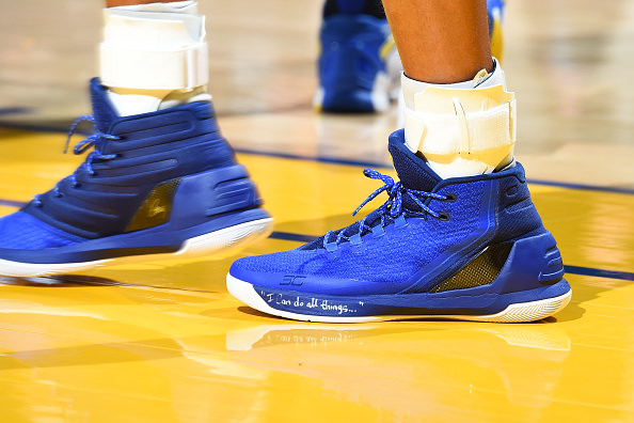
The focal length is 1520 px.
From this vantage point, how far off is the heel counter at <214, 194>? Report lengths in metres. 1.49 meters
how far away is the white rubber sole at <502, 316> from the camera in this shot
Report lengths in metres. 1.39 meters
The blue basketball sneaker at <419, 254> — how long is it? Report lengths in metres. 0.30 meters
